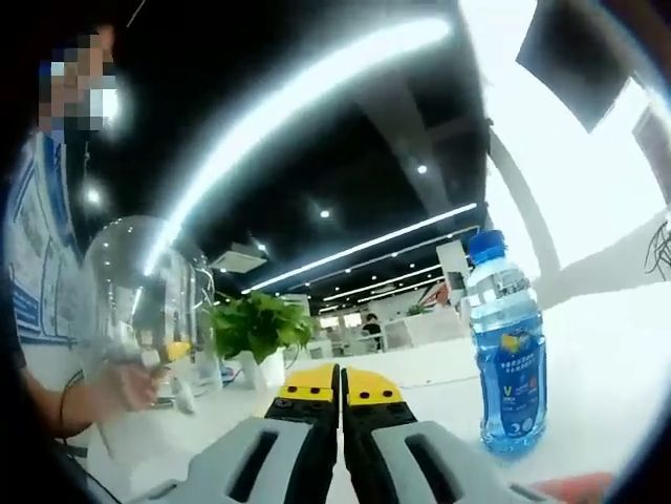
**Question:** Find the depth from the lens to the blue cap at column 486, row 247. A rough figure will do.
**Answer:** Approximately 16 centimeters

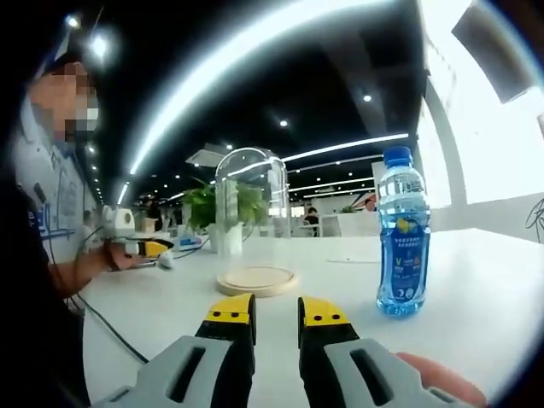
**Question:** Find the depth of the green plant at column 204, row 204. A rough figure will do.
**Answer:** Approximately 60 centimeters

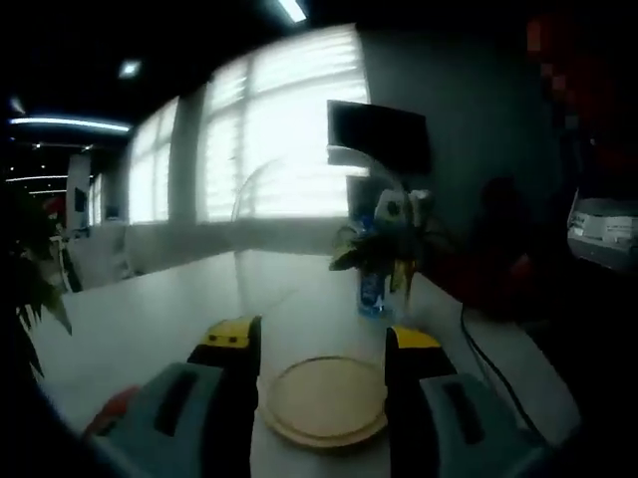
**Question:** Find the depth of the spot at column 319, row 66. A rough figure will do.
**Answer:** Approximately 146 centimeters

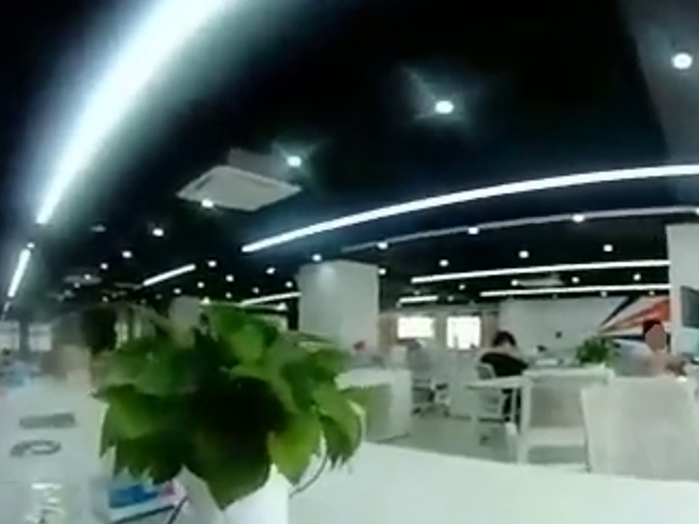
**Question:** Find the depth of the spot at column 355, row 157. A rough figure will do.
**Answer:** Approximately 389 centimeters

